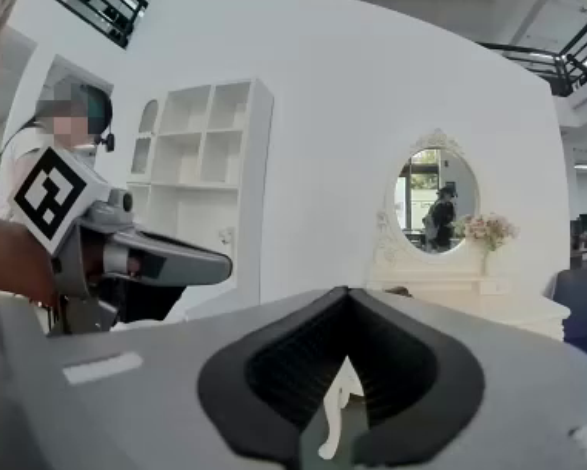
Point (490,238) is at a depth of eighty-five centimetres.
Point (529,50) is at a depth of one hundred fifty-six centimetres.
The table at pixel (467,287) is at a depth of ninety-six centimetres.
